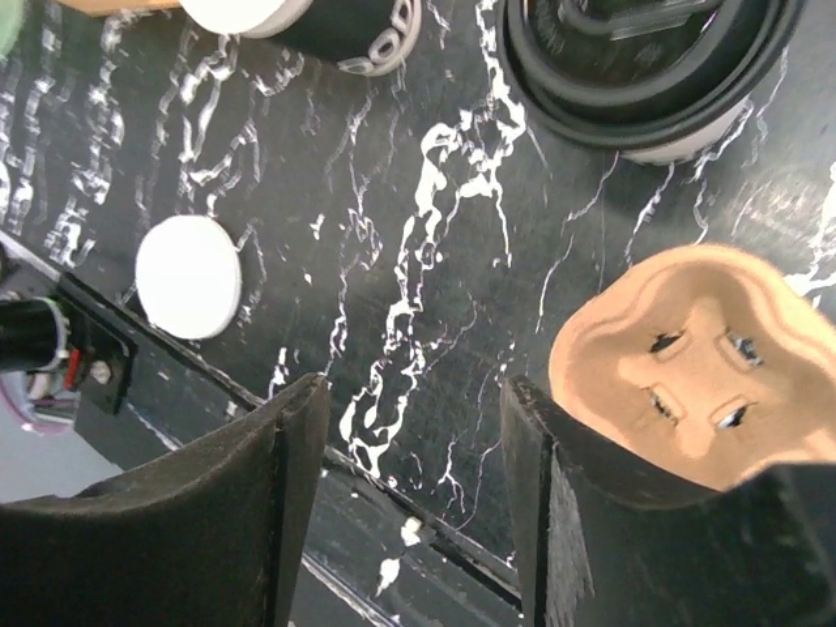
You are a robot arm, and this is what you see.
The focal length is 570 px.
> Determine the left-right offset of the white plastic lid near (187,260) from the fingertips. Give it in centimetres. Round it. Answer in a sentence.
The arm's lateral step to align the jaws with the white plastic lid near (187,260) is 17 cm left.
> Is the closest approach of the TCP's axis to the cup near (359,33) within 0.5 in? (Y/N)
N
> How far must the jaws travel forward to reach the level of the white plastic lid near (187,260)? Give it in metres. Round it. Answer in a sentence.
The axial distance from the jaws to the white plastic lid near (187,260) is 0.21 m.
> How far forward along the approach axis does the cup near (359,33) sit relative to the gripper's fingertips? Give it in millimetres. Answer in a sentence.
The approach-axis offset between the TCP and the cup near (359,33) is 215 mm.
